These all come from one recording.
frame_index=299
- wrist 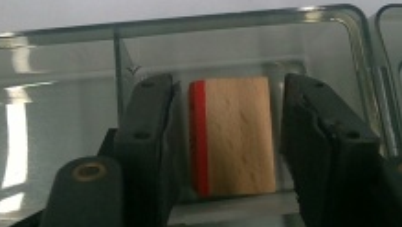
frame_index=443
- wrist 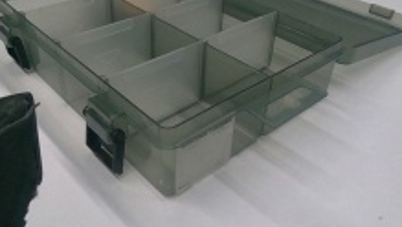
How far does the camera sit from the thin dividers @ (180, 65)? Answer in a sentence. The z-distance from the camera to the thin dividers @ (180, 65) is 8.3 inches.
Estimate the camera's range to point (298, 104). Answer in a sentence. Point (298, 104) sits 7.2 inches from the camera.
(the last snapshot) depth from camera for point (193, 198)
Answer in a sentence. Point (193, 198) lies at roughly 7.2 inches from the camera.
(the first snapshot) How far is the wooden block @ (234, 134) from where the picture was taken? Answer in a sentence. From the lens, the wooden block @ (234, 134) is about 3.7 inches away.
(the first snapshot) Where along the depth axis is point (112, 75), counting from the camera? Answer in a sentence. The camera sees point (112, 75) at a depth of 5.4 inches.
